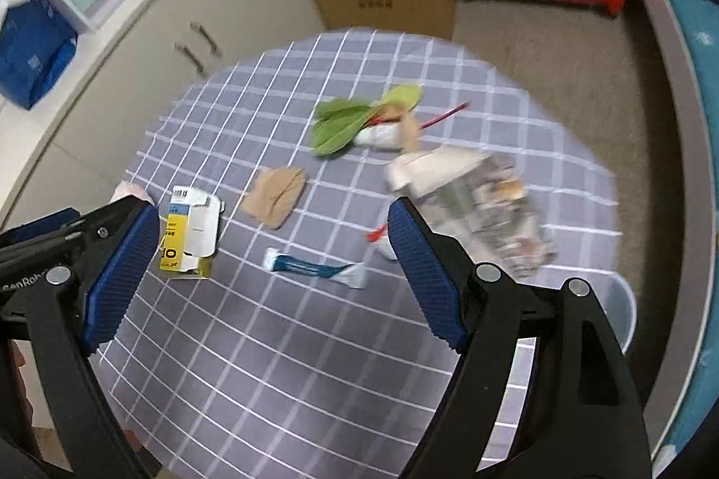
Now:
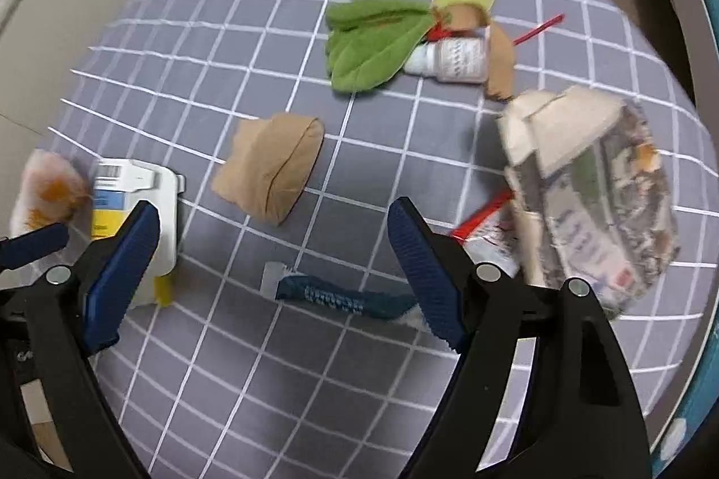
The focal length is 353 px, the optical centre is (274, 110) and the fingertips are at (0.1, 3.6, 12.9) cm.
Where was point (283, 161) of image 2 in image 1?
[281, 192]
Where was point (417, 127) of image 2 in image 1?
[361, 176]
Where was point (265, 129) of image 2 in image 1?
[274, 175]
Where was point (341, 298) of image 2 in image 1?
[308, 268]
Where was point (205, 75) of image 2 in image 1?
[241, 143]
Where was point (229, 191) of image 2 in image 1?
[250, 210]
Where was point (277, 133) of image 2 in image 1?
[280, 177]
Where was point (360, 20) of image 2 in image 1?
[333, 113]
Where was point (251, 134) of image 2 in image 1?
[266, 177]
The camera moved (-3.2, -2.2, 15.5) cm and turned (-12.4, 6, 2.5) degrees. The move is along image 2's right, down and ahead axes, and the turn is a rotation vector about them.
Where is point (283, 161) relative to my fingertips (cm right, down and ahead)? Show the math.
In image 1: (281, 192)
Lens distortion: small
Corrected for the turn = (281, 192) rotated by (12.4, -6, -2.5) degrees = (246, 115)
Parallax in y = 115 - 161 = -46 px
Pixels from centre = 115 - 110 = 5 px
Depth = (focal length · move down - pixels from centre · move ahead) / parallax = (353 · (-2.2) - 5 · 15.5) / (-46) = (-776.6 - 77.5) / (-46) = -854.1 / (-46) = 18.6 cm
Right of the camera = (x - centre x) · depth / focal length = (283 - 274) · 18.6 / 353 = 0.5 cm
Down from the camera = (y - centre y) · depth / focal length = (161 - 110) · 18.6 / 353 = 2.7 cm
From the fingertips = (right, down, depth) - fingertips = (0.5, 2.7, 18.6) - (0.1, 3.6, 12.9) = (0.4, -0.9, 5.7) cm
Between the fingers? no
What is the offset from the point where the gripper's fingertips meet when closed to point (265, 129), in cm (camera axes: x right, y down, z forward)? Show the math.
In image 1: (274, 175)
Lens distortion: small
Corrected for the turn = (274, 175) rotated by (12.4, -6, -2.5) degrees = (238, 99)
Parallax in y = 99 - 129 = -30 px
Pixels from centre = 99 - 110 = -11 px
Depth = (focal length · move down - pixels from centre · move ahead) / parallax = (353 · (-2.2) - (-11) · 15.5) / (-30) = (-776.6 - (-170.5)) / (-30) = -606.1 / (-30) = 20.2 cm
Right of the camera = (x - centre x) · depth / focal length = (265 - 274) · 20.2 / 353 = -0.5 cm
Down from the camera = (y - centre y) · depth / focal length = (129 - 110) · 20.2 / 353 = 1.1 cm
From the fingertips = (right, down, depth) - fingertips = (-0.5, 1.1, 20.2) - (0.1, 3.6, 12.9) = (-0.6, -2.5, 7.3) cm
Between the fingers? no
